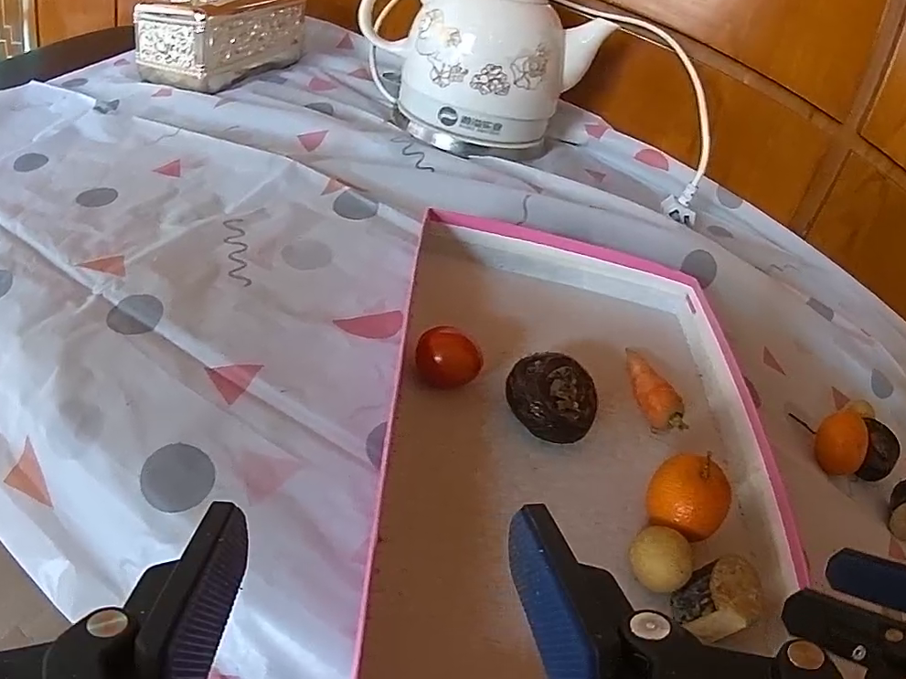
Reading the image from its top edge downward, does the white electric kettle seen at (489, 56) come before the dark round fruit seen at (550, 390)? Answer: yes
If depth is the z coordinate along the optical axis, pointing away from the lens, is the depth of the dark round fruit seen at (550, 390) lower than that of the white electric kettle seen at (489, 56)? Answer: yes
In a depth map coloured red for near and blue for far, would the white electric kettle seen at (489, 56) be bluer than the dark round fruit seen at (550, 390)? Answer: yes
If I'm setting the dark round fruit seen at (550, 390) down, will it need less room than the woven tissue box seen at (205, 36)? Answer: yes
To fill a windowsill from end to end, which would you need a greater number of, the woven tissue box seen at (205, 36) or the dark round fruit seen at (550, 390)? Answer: the dark round fruit
